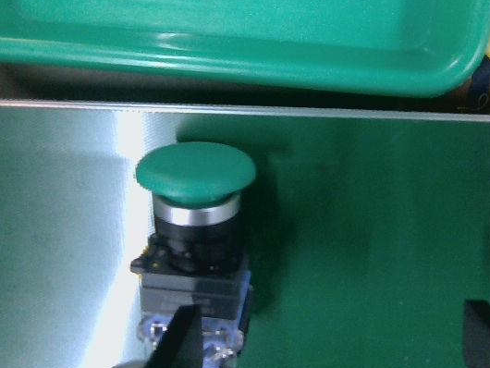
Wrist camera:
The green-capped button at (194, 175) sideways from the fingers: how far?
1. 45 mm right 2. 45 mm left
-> 2
